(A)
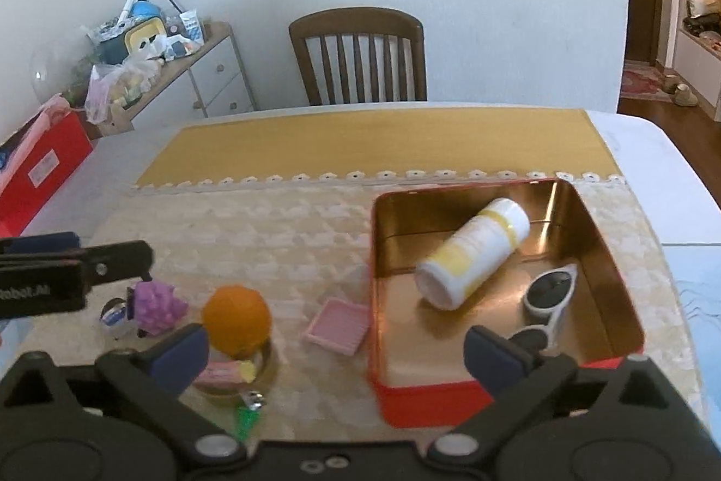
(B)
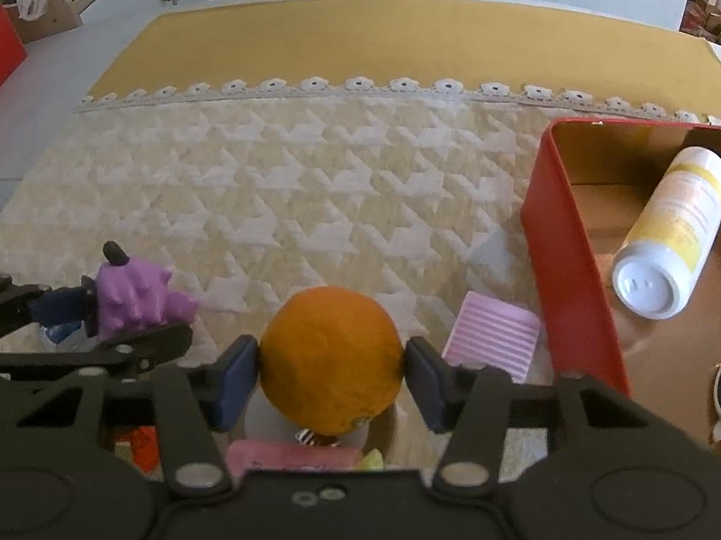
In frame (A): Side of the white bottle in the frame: right.
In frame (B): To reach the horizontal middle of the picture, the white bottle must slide left.
